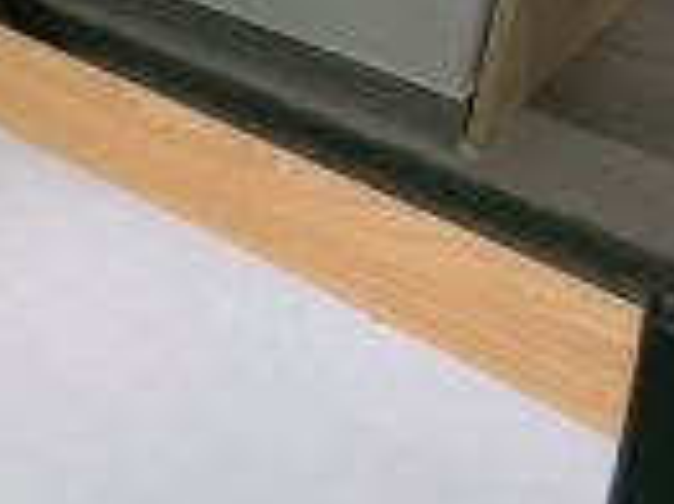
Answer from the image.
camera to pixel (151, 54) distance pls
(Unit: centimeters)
~175.5 centimeters
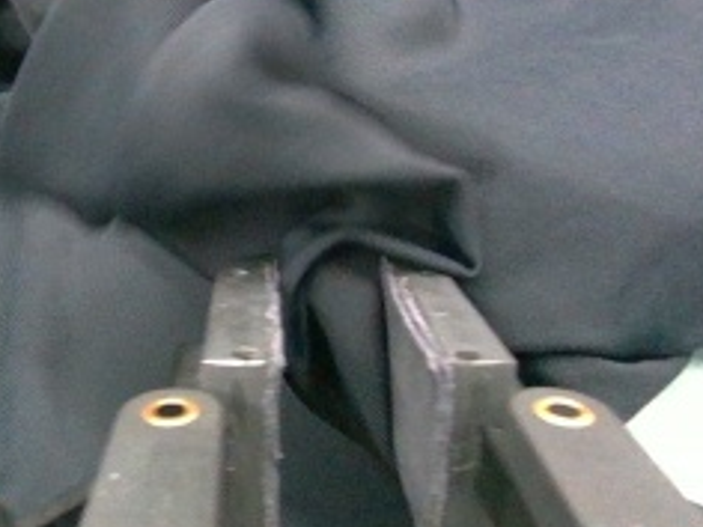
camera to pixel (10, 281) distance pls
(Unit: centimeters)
~16.2 centimeters
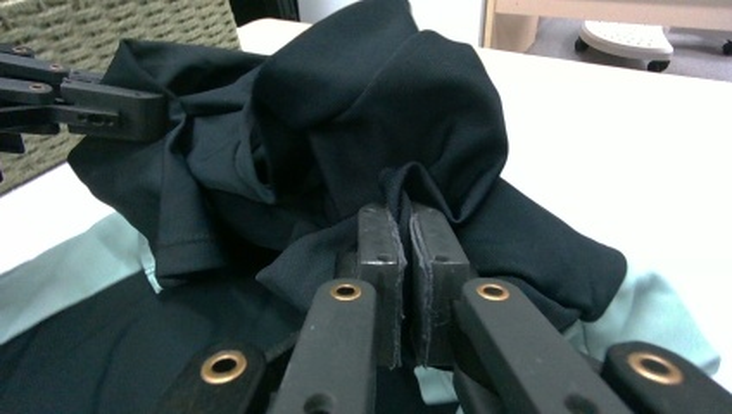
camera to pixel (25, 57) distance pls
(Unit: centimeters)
~18.2 centimeters
